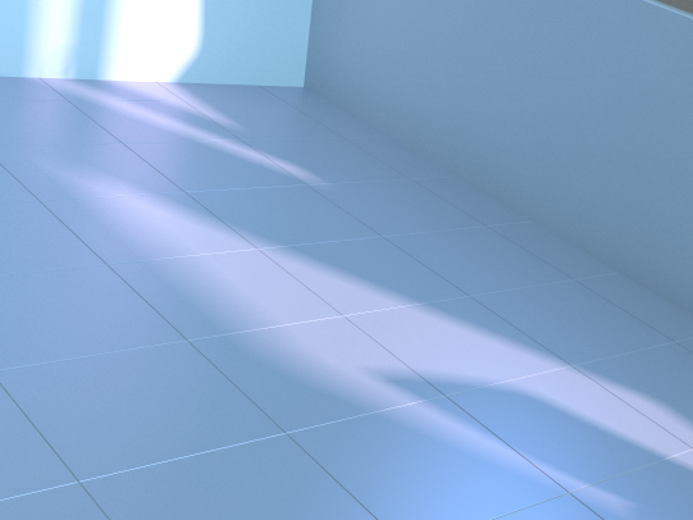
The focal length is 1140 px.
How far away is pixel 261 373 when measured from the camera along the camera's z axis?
2.23 metres

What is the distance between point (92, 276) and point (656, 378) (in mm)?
1265

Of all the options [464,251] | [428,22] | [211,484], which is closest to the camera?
[211,484]

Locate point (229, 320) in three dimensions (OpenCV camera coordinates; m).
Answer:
(-0.24, 0.13, 2.40)

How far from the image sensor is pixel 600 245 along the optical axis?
3.15m

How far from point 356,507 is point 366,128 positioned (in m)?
2.18

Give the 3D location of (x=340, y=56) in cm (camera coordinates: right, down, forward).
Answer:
(-2, -71, 401)

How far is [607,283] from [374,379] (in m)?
0.99

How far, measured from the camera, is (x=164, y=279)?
2.52 meters

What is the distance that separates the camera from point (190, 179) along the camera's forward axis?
122 inches

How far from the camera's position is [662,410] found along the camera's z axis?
240cm

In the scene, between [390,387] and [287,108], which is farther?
[287,108]

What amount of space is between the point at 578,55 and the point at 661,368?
1001 mm

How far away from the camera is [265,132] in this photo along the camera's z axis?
361 centimetres

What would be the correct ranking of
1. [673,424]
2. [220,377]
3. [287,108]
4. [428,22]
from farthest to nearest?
[287,108]
[428,22]
[673,424]
[220,377]

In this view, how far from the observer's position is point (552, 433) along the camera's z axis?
222 centimetres

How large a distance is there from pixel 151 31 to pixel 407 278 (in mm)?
1485

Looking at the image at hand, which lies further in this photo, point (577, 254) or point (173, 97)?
point (173, 97)

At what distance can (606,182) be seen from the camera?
10.2 ft

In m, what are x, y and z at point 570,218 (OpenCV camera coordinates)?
(0.64, -0.12, 3.23)

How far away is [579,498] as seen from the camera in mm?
2020

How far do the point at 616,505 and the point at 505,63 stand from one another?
1.71 m
